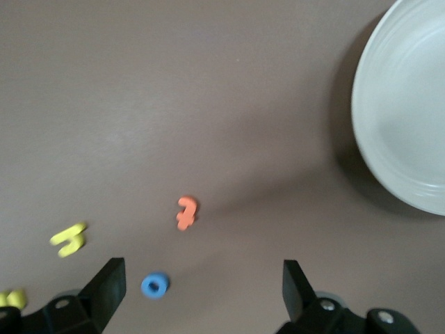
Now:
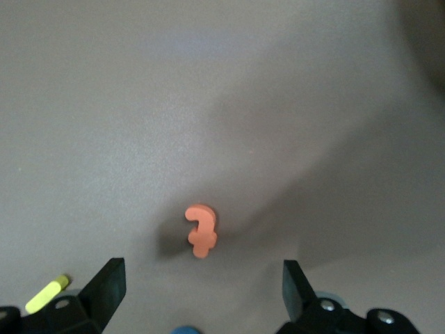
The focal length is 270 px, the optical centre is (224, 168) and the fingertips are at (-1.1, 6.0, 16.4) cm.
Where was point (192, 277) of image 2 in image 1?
[172, 241]
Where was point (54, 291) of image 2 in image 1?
[76, 232]
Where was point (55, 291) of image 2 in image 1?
[77, 231]
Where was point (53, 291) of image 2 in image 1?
[75, 231]
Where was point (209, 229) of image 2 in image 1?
[191, 213]
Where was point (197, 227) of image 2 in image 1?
[183, 211]
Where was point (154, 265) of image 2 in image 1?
[148, 230]
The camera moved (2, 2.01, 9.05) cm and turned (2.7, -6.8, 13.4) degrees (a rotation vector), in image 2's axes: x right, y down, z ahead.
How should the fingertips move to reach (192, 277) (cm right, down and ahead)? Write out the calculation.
Same point in image 1: (172, 241)
Lens distortion: small
Without the rotation = (172, 241) rotated by (-2.7, 6.8, -13.4) degrees = (224, 260)
Disparity in x = 224 - 192 = 32 px
Pixels from centre = 224 - 224 = 0 px
Depth = (focal length · move right - pixels from centre · move ahead) / disparity = (270 · 2 - 0 · 9.05) / 32 = (540 - 0) / 32 = 540 / 32 = 16.9 cm
Right of the camera = (x - centre x) · depth / focal length = (192 - 224) · 16.9 / 270 = -2.0 cm
Down from the camera = (y - centre y) · depth / focal length = (277 - 168) · 16.9 / 270 = 6.8 cm
Offset = (right, down, depth) - fingertips = (-2.0, 6.8, 16.9) - (-1.1, 6.0, 16.4) = (-0.9, 0.8, 0.5) cm
Would closing now pinch that exact spot? yes
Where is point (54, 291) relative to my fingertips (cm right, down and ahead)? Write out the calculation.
Same point in image 1: (76, 232)
Lens distortion: small
Without the rotation = (76, 232) rotated by (-2.7, 6.8, -13.4) degrees = (132, 270)
Disparity in x = 132 - 54 = 78 px
Pixels from centre = 132 - 224 = -92 px
Depth = (focal length · move right - pixels from centre · move ahead) / disparity = (270 · 2 - (-92) · 9.05) / 78 = (540 - (-832.6)) / 78 = 1372.6 / 78 = 17.6 cm
Right of the camera ≈ -11.2 cm
Down from the camera ≈ 8.2 cm
Offset = (right, down, depth) - fingertips = (-11.2, 8.2, 17.6) - (-1.1, 6.0, 16.4) = (-10.1, 2.2, 1.2) cm
Would closing now pinch that exact spot? no
